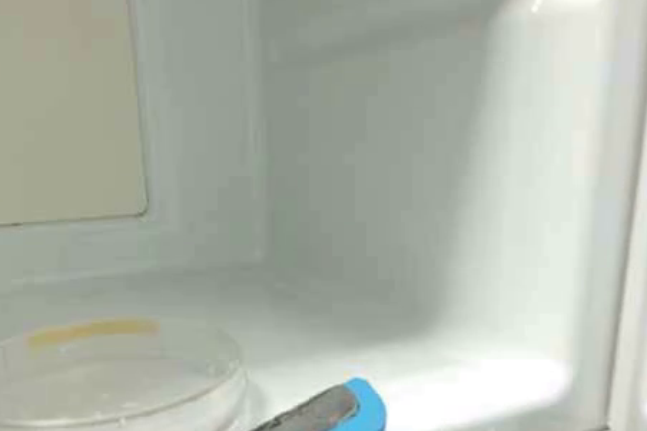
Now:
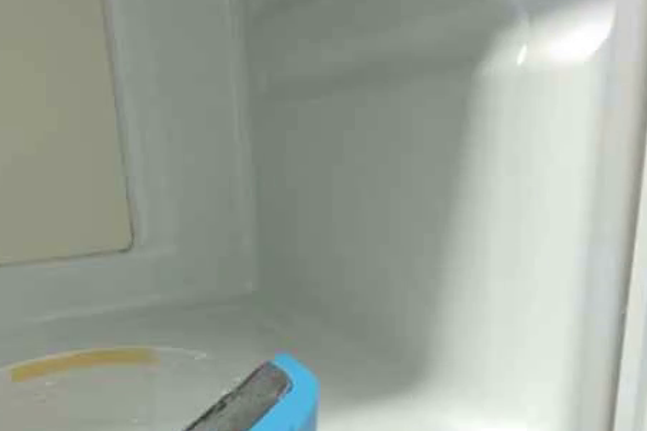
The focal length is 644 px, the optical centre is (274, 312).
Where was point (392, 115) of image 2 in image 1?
[408, 72]
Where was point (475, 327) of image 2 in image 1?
[486, 266]
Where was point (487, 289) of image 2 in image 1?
[498, 228]
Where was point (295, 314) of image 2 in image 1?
[303, 278]
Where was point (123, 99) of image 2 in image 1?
[143, 66]
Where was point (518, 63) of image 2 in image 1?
[533, 10]
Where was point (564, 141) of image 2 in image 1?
[576, 77]
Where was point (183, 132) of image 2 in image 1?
[199, 100]
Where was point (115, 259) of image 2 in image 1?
[129, 222]
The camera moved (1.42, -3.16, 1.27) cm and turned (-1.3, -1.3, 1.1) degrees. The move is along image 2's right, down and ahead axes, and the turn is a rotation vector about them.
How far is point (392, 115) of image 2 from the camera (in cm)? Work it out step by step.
In image 1: (408, 72)
Lens distortion: small
Corrected for the turn = (408, 72) rotated by (1.3, 1.3, -1.1) degrees = (420, 51)
Shift in y = 51 − 115 = -64 px
Pixels from centre = 51 − 312 = -261 px
Depth = (focal length × move down − pixels from centre × move ahead) ÷ shift = (644 × (-3.16) − (-261) × 1.27) ÷ (-64) = (-2035.04 − (-331.47)) ÷ (-64) = -1703.57 ÷ (-64) = 26.6 cm
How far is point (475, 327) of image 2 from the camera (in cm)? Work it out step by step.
In image 1: (486, 266)
Lens distortion: small
Corrected for the turn = (486, 266) rotated by (1.3, 1.3, -1.1) degrees = (502, 247)
Shift in y = 247 − 327 = -80 px
Pixels from centre = 247 − 312 = -65 px
Depth = (focal length × move down − pixels from centre × move ahead) ÷ shift = (644 × (-3.16) − (-65) × 1.27) ÷ (-80) = (-2035.04 − (-82.55)) ÷ (-80) = -1952.49 ÷ (-80) = 24.4 cm
